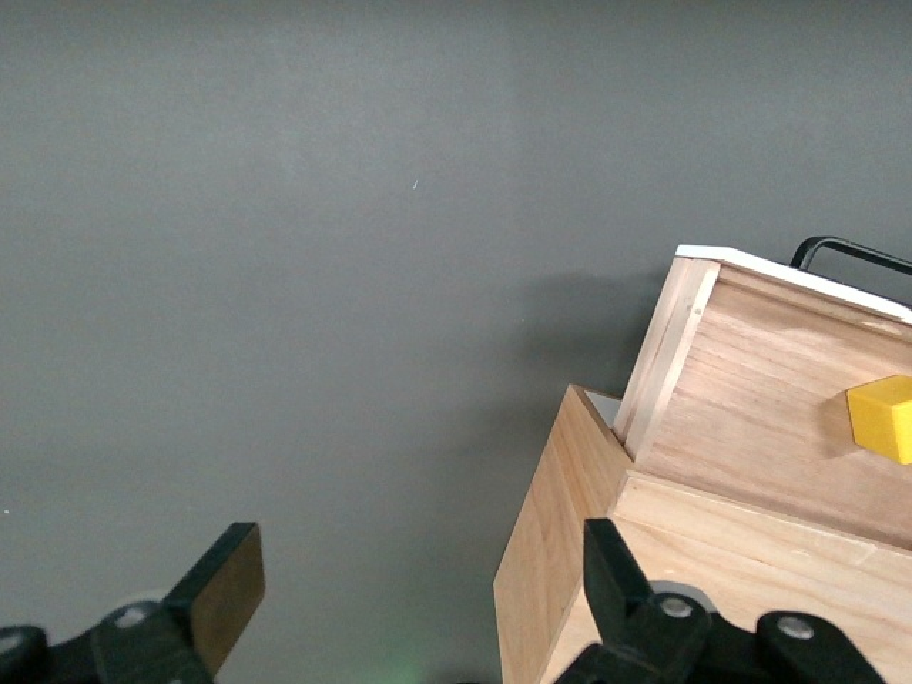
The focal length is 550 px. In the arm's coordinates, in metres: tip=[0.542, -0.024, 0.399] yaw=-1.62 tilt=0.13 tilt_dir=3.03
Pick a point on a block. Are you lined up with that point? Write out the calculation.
Block: at (878, 405)
Spot straight below the gripper: (453, 320)
Error right in the picture ≈ 0.326 m
Error up in the picture ≈ -0.044 m
Picture right, in the arm's axes = (cos(yaw), sin(yaw)) = (cos(-1.62), sin(-1.62)) = (-0.049, -0.999)
Picture up, in the arm's axes = (-sin(yaw), cos(yaw)) = (0.999, -0.049)
Move = error right × picture right + error up × picture up = 0.326 × (-0.049, -0.999) + (-0.044) × (0.999, -0.049) = (-0.060, -0.324) m
Goal = tip + move = (0.542, -0.024) + (-0.060, -0.324) = (0.482, -0.348) m
Length of the move = √((-0.060)² + (-0.324)²) = 0.330 m
Lined up (within 0.02 m)? 0.330 ≥ 0.02, so no
